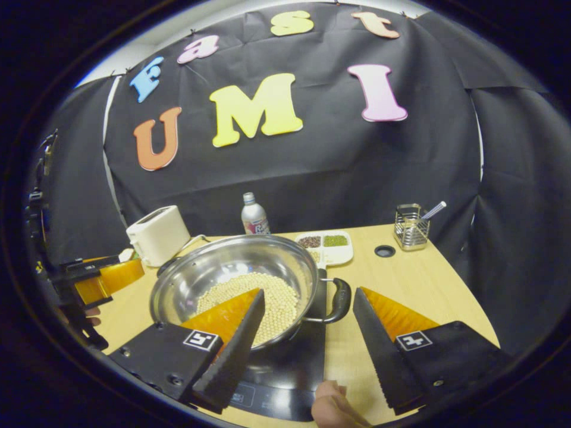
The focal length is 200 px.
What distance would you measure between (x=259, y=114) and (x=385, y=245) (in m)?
0.663

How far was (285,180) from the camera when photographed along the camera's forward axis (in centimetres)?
70.3

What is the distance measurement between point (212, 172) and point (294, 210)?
390 millimetres

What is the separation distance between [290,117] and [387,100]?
1.188ft

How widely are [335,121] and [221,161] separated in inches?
18.49

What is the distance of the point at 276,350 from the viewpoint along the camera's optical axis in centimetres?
19.8

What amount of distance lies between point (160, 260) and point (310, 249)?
50.6cm

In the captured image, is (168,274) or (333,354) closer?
(333,354)

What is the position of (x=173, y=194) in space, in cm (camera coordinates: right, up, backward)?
(-54.8, 11.1, -80.9)

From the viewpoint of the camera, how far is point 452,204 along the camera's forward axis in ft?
1.828

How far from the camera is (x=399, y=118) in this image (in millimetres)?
503

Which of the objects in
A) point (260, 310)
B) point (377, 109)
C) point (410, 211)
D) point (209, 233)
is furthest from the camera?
point (209, 233)

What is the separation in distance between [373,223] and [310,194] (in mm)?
279

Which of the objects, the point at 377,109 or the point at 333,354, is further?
the point at 377,109

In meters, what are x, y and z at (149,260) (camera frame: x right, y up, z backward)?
(-0.478, -0.173, -0.519)

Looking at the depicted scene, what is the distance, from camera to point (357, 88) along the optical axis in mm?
507

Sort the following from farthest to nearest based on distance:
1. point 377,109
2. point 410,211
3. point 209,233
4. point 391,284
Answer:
point 209,233 > point 377,109 > point 410,211 > point 391,284

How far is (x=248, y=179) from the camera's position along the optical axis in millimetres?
732

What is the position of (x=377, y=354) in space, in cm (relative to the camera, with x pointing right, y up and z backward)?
(4.7, -8.7, -6.7)

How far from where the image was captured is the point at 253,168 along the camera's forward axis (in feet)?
2.331

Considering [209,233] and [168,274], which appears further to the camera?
[209,233]

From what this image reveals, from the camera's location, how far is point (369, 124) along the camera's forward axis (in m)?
0.552

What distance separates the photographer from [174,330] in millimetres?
68
